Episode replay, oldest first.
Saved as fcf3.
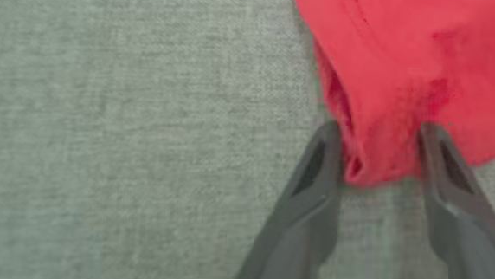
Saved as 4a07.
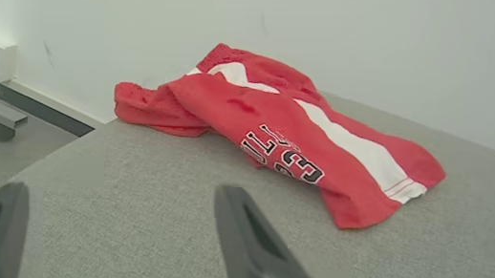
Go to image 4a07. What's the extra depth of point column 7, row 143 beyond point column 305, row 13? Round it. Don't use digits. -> fourteen centimetres
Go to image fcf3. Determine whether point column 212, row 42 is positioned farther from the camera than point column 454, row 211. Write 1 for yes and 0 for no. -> 1
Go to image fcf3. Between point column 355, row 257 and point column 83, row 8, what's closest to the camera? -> point column 355, row 257
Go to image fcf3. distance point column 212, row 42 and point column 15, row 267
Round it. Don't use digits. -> seven centimetres
